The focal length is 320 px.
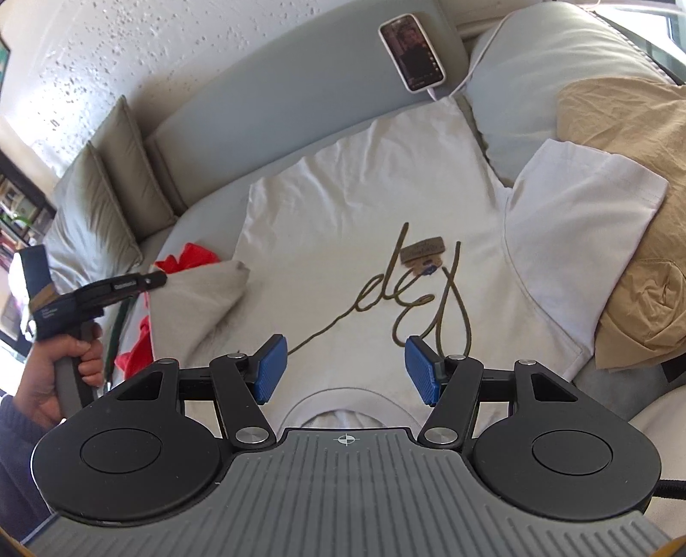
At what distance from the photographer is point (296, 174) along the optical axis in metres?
0.597

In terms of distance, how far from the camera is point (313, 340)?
31.8 centimetres

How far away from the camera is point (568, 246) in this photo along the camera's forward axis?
0.207 metres

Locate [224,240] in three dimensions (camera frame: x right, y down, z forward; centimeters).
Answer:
(-25.1, -6.2, 59.5)

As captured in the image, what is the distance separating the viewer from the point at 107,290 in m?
0.243

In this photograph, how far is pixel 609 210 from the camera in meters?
0.177

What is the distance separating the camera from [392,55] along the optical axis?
52.1 cm

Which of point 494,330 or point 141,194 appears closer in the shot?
point 494,330

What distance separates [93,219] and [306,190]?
0.770 metres

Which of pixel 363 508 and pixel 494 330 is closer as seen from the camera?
pixel 363 508

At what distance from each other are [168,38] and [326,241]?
32.14 inches

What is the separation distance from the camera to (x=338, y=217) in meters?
0.449

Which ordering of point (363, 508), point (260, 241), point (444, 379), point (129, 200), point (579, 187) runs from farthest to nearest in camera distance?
point (129, 200) > point (260, 241) > point (579, 187) > point (444, 379) > point (363, 508)

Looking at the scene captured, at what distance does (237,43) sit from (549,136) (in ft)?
2.583

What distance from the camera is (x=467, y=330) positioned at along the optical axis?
24.6 cm

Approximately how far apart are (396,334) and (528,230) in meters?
0.153

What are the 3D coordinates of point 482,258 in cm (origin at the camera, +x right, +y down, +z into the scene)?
(12.4, -1.3, 28.3)

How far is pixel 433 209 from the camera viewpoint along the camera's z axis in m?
0.367

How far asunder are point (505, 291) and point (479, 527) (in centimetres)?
24.8

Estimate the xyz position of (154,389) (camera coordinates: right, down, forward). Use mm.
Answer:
(-57, 34, 75)

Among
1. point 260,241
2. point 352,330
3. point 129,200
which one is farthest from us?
point 129,200

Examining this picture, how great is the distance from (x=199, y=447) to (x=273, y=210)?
543 mm

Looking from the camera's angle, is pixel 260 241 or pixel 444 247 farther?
pixel 260 241
